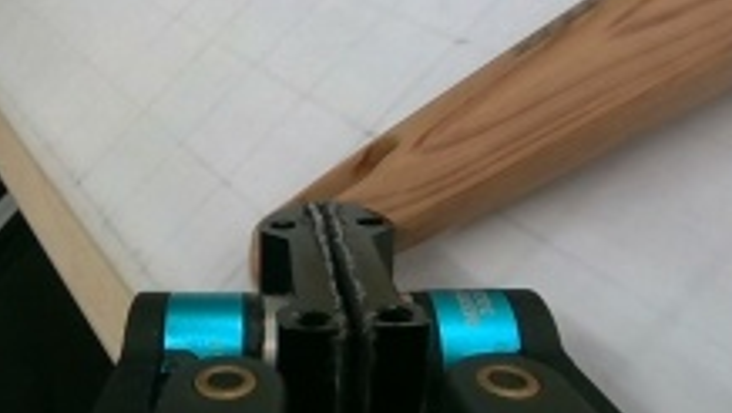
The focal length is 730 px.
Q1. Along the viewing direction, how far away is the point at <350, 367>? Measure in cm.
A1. about 7.7 cm

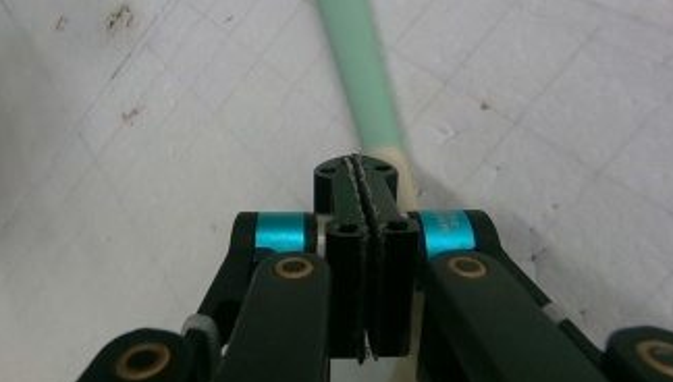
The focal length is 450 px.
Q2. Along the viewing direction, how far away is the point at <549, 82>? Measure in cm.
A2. about 10.1 cm

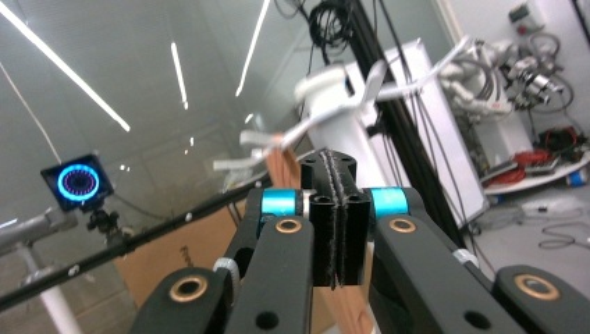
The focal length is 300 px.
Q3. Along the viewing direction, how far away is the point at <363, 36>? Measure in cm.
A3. about 113.0 cm

